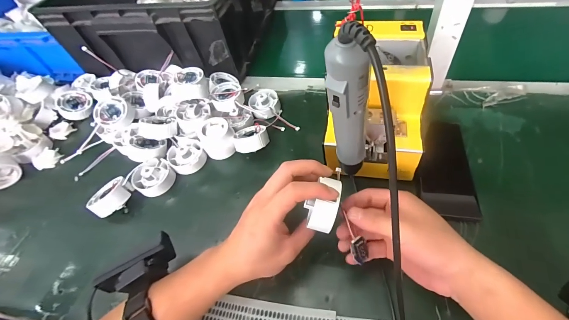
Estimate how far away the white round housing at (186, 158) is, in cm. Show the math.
Opposite edges: (166, 156), (207, 156)
Physical span ≈ 6.6 cm
Span in pixels = 207 − 166 = 41 px
Focal length ≈ 270 px
Distance = focal length × physical span / span in pixels = 270 × 6.6 / 41 = 43.5 cm
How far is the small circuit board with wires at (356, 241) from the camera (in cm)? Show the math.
Opposite edges: (345, 211), (356, 263)
Physical span ≈ 5.6 cm
Span in pixels = √((356 − 345)² + (263 − 211)²) = 53 px
Distance = focal length × physical span / span in pixels = 270 × 5.6 / 53 = 28.5 cm
